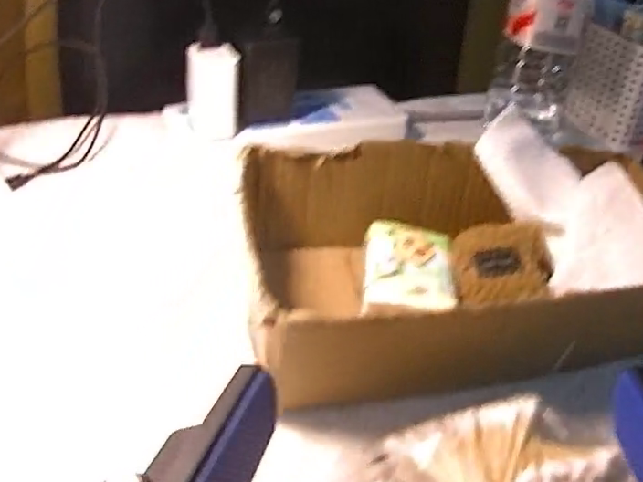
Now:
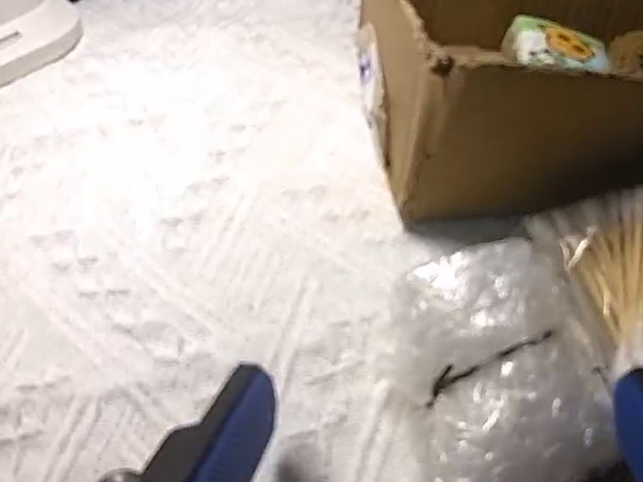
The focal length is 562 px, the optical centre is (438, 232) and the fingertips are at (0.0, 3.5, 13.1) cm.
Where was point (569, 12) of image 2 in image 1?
[422, 209]
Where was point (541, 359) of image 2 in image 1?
out of view
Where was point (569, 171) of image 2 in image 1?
[402, 376]
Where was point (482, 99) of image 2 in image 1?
[302, 340]
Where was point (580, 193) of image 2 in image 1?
[416, 391]
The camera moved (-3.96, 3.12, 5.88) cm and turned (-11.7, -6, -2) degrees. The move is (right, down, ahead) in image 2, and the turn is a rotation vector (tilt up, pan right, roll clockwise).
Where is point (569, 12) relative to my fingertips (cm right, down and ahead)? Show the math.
Same point in image 1: (422, 209)
Lens distortion: too large to triangulate
Depth by eye: about 26.7 cm
Right of the camera: about 6.7 cm
Down from the camera: about -11.3 cm
Offset = (right, down, depth) - fingertips = (6.7, -11.3, 26.7) - (0.0, 3.5, 13.1) = (6.7, -14.8, 13.6) cm
Would the fingertips close on that exact spot? no
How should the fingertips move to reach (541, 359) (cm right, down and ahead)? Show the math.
Same point in image 1: out of view, so can't triangulate
Depth by eye: about 12.2 cm
Right of the camera = (x - centre x) * depth / focal length = (541 - 438) * 12.2 / 562 = 2.2 cm
Down from the camera = (y - centre y) * depth / focal length = (359 - 232) * 12.2 / 562 = 2.8 cm
Offset = (right, down, depth) - fingertips = (2.2, 2.8, 12.2) - (0.0, 3.5, 13.1) = (2.2, -0.7, -0.9) cm
Would the fingertips close on that exact spot? maybe
